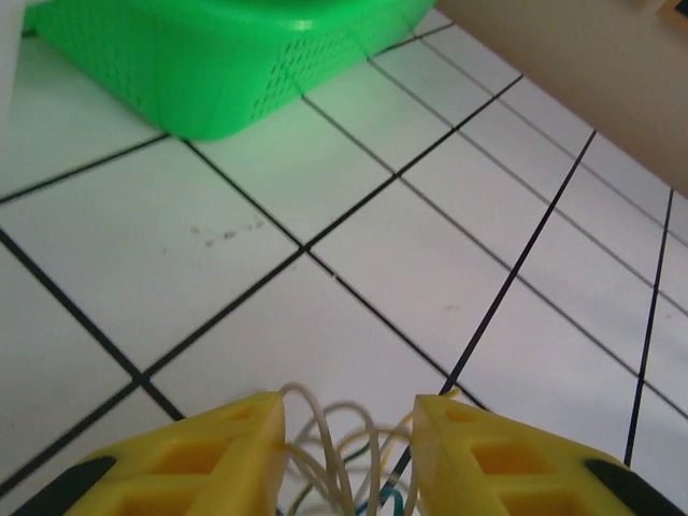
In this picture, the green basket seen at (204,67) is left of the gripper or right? left
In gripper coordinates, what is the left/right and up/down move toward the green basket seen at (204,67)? 6.1 centimeters to the left, 6.6 centimeters up
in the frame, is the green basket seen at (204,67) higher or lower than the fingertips higher
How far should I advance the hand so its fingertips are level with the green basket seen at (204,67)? 12.9 centimeters
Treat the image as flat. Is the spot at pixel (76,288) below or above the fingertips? above
